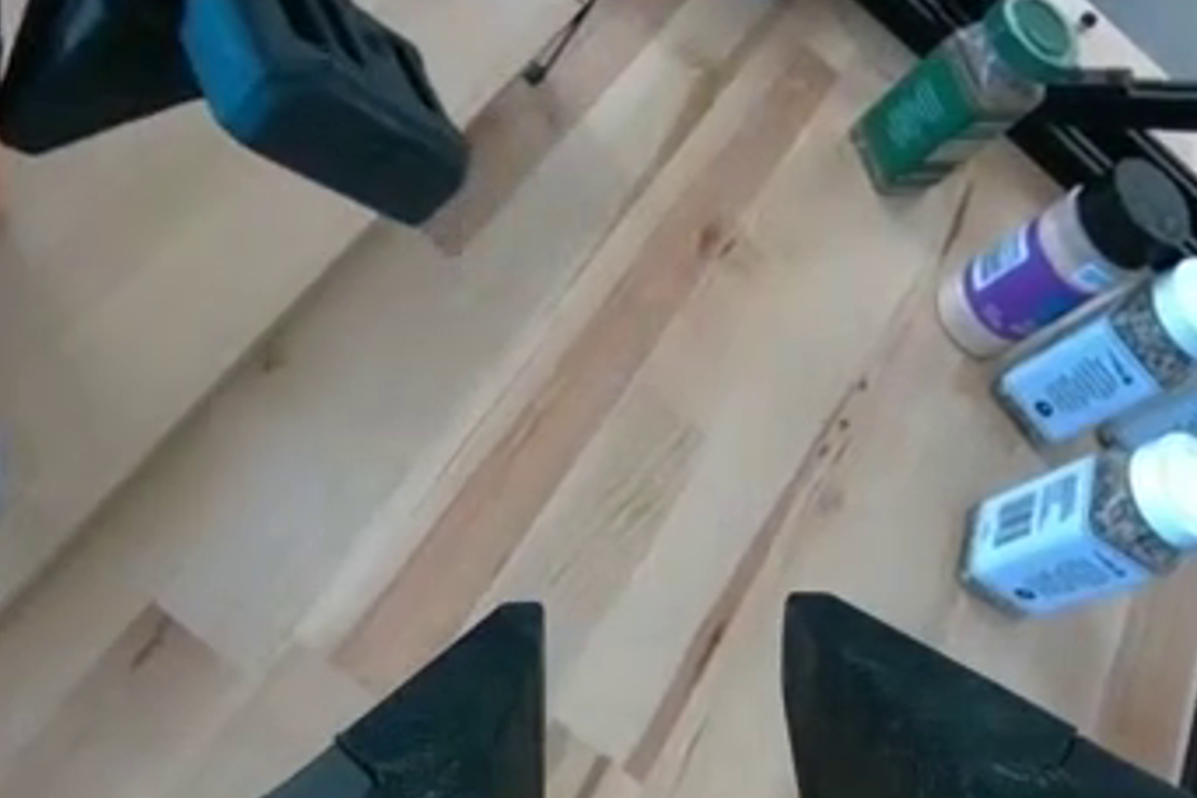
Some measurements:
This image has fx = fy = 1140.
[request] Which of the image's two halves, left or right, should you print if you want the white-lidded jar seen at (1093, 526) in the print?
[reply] right
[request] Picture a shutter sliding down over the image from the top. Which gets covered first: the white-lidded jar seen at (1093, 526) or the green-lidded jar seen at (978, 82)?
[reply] the green-lidded jar
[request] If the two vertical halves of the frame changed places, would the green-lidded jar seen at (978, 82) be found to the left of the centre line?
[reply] yes
